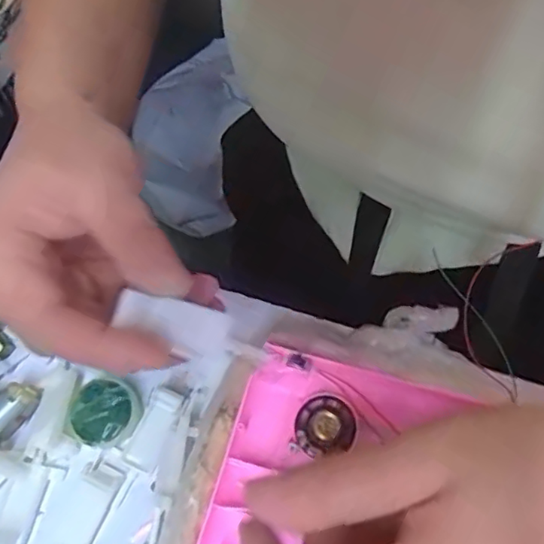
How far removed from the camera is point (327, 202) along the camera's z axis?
15.96 inches

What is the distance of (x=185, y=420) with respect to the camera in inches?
11.66

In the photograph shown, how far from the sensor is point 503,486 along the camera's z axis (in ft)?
0.558

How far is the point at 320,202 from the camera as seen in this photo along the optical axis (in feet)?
1.338

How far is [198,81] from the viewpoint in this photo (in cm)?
66.6

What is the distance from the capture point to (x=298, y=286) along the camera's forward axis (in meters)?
0.464

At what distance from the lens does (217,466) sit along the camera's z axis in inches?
10.39

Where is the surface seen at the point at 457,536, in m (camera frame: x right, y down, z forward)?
(0.054, 0.073, 0.164)

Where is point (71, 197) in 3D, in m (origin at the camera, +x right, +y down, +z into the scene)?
(-0.074, -0.030, 0.222)

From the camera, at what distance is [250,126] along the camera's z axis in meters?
0.514

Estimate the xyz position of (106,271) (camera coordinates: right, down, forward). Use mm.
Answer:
(-70, -2, 259)

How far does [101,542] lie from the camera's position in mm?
295

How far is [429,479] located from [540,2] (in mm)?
167

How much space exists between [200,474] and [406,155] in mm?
171
